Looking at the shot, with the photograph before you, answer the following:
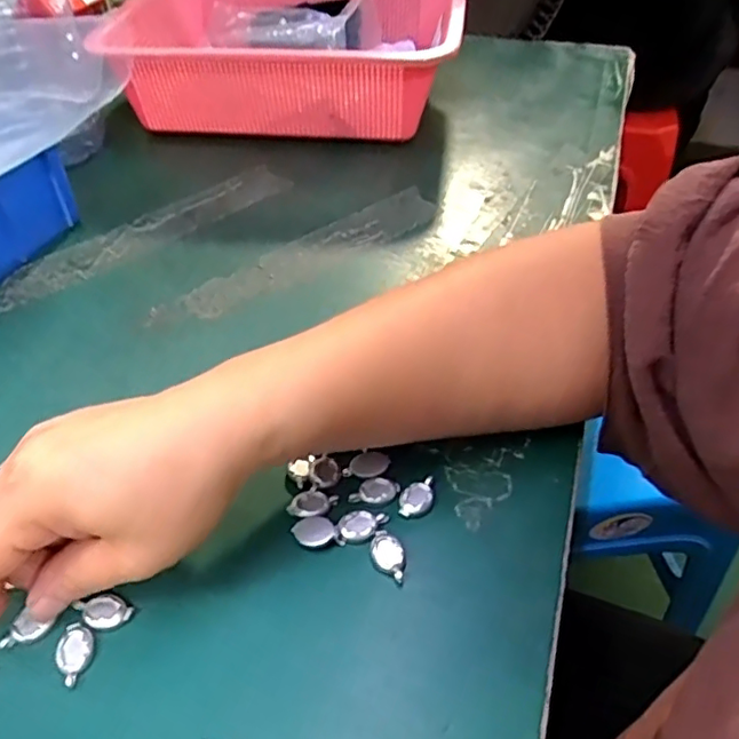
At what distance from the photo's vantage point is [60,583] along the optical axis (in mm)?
233

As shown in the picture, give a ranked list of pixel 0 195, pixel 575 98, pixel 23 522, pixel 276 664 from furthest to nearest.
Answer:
pixel 575 98, pixel 0 195, pixel 276 664, pixel 23 522

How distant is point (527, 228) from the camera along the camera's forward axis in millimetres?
460

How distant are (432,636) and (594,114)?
0.51 metres

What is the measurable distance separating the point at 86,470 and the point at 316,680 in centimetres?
11.4

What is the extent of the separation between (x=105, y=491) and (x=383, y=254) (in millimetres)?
271

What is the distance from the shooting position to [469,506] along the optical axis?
0.29 metres

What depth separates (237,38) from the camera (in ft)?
2.04

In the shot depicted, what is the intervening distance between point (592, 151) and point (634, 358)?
330 mm

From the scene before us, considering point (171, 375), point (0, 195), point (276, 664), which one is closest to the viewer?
point (276, 664)

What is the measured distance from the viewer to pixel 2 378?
35.0cm

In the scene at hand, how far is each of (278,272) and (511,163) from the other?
0.735 ft

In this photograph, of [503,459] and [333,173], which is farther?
[333,173]

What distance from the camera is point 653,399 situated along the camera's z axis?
0.887ft

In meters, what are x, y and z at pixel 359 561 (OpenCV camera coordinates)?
(-0.004, 0.081, 0.270)

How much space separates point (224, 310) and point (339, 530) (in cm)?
17.2

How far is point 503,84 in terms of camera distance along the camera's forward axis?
619 mm

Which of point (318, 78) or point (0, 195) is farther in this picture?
point (318, 78)

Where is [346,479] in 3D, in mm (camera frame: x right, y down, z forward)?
(-11, 51, 296)

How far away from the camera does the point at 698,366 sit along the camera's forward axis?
25.9 cm

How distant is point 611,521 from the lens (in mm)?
613

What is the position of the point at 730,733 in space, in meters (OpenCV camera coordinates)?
(0.113, 0.115, 0.209)

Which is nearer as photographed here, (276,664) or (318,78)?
(276,664)
